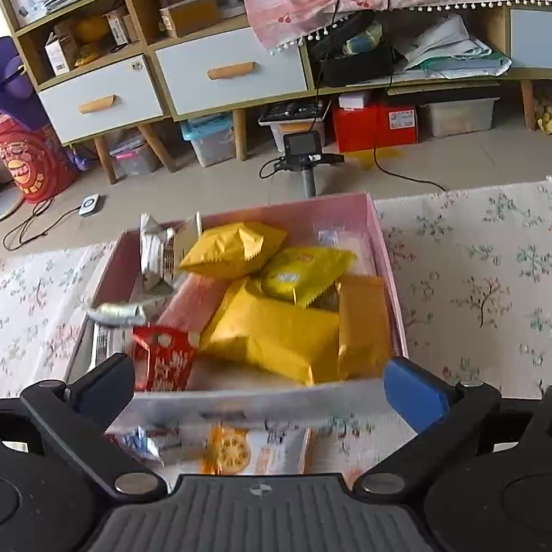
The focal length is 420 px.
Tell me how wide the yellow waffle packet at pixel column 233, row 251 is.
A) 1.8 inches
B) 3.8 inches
A)
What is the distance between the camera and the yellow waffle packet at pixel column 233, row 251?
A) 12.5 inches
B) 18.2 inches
A)
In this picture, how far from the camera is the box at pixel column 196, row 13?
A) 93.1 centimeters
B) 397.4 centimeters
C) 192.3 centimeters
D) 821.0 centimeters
A)
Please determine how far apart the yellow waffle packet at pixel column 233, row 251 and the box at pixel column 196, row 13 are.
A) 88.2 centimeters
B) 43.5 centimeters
A)
